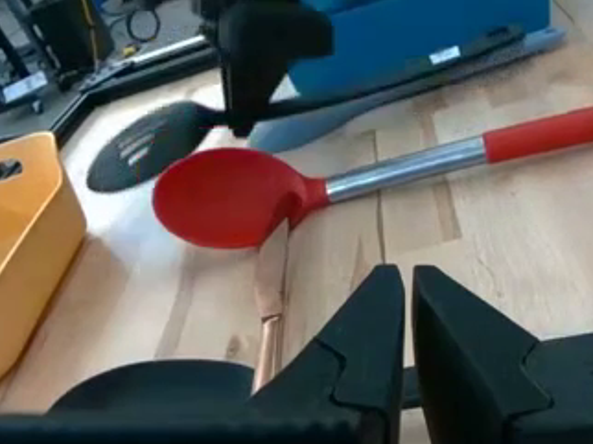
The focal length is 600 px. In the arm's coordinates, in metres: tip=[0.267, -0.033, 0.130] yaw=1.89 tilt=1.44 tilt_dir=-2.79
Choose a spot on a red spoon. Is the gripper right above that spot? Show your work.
Red spoon: pixel (229, 190)
Spot straight below the gripper: below the image
Gap right in the image ≈ -0.116 m
Gap up in the image ≈ 0.248 m
Image right, in the arm's axes = (cos(yaw), sin(yaw)) = (cos(1.89), sin(1.89)) = (-0.314, 0.949)
Image up, in the arm's axes = (-sin(yaw), cos(yaw)) = (-0.949, -0.314)
Move = gap right · image right + gap up · image up = -0.116 · (-0.314, 0.949) + 0.248 · (-0.949, -0.314) = (-0.199, -0.188) m
Target = tip + move = (0.267, -0.033) + (-0.199, -0.188) = (0.068, -0.221) m
Distance to move = √((-0.199)² + (-0.188)²) = 0.274 m
Lined up (within 0.02 m)? 0.274 ≥ 0.02, so no
